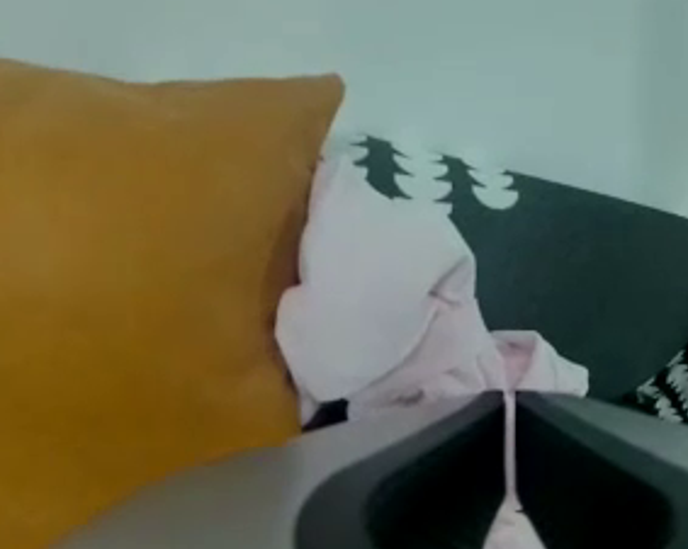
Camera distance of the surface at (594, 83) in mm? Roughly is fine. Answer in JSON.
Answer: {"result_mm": 248}
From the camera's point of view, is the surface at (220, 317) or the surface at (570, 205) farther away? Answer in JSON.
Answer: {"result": "surface at (570, 205)"}
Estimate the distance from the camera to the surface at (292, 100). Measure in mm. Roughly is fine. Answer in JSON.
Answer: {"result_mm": 173}
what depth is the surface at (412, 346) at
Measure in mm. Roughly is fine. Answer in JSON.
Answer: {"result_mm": 177}
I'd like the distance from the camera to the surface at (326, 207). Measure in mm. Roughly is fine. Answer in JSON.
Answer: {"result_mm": 176}
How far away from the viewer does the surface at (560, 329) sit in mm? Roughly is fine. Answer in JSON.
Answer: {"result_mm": 326}
